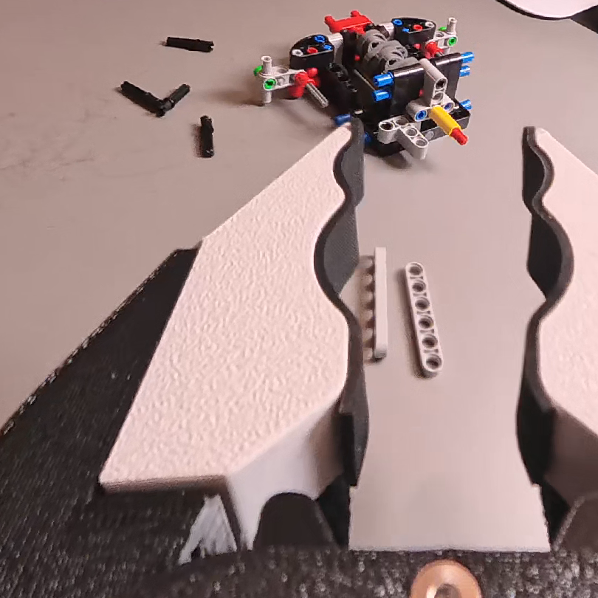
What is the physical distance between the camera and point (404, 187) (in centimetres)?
26.1

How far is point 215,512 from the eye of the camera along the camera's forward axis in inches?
2.74

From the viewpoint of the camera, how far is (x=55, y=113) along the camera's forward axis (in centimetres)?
29.1

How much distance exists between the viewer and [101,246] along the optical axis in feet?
0.81

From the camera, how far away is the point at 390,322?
0.22m

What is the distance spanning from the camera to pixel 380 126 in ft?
0.86

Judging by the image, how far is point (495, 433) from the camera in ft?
0.64

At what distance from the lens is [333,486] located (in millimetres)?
188
